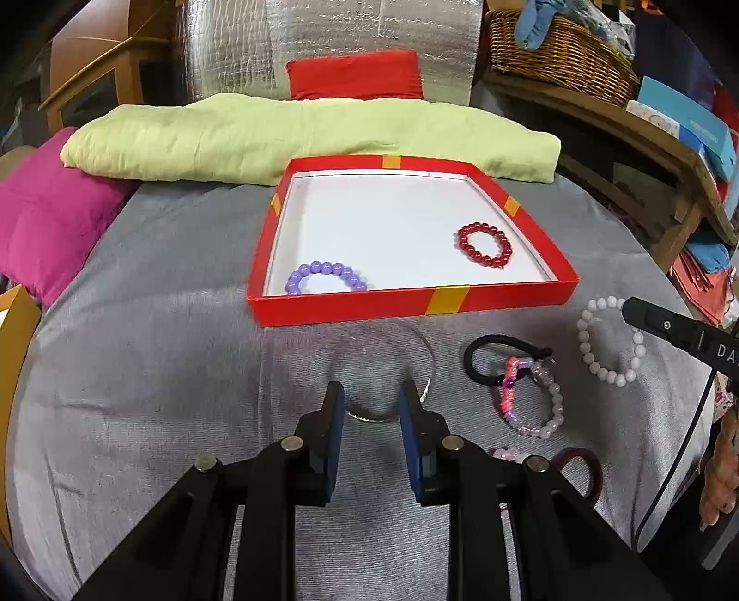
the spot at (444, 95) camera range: 0.736 m
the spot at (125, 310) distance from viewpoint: 0.193 m
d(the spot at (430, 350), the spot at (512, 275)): 0.117 m
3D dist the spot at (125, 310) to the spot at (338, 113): 0.382 m
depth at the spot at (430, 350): 0.183 m
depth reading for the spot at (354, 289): 0.212 m
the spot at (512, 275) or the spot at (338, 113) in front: The spot at (512, 275)
